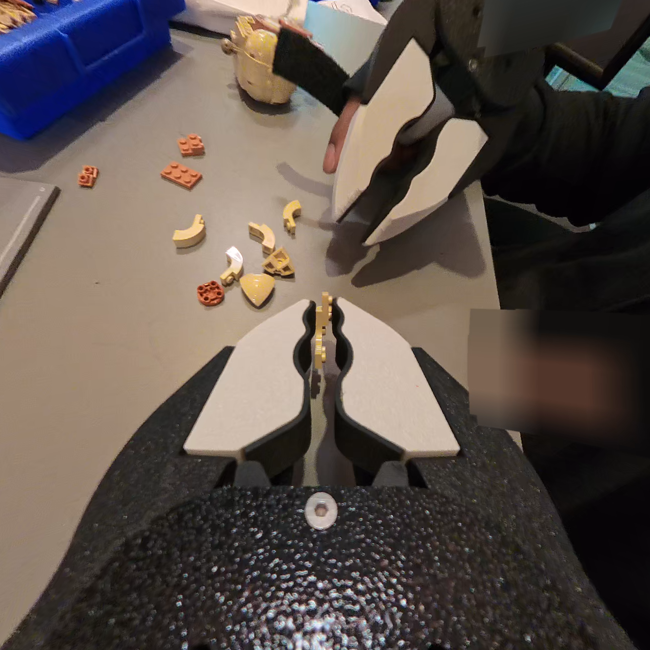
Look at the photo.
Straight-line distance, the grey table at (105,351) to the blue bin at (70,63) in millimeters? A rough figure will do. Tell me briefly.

Roughly 202 millimeters in a straight line.

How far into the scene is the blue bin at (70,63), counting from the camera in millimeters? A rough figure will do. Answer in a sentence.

The depth is 184 millimeters.

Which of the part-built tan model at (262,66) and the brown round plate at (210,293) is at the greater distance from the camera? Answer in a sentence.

The part-built tan model is further.

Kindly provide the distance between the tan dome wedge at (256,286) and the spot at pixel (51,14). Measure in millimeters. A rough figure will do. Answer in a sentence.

The distance is about 221 millimeters.

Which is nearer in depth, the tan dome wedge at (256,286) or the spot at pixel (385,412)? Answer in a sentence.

It looks like the spot at pixel (385,412) is nearer.

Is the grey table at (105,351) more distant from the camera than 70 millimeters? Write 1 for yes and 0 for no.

1

